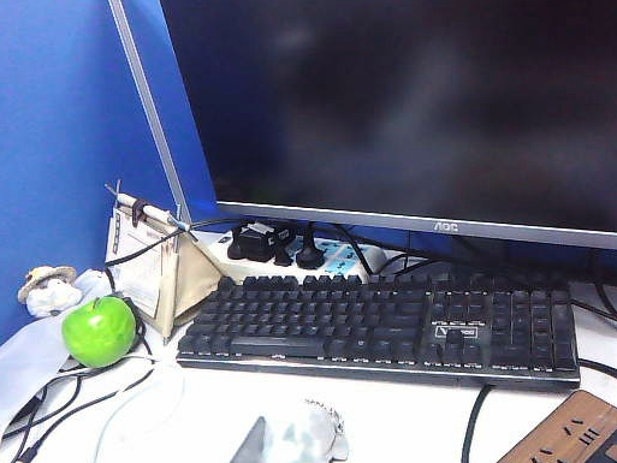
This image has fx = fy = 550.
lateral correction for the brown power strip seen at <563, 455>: right
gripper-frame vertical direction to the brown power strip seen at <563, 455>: down
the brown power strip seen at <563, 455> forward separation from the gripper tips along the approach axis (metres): 0.198
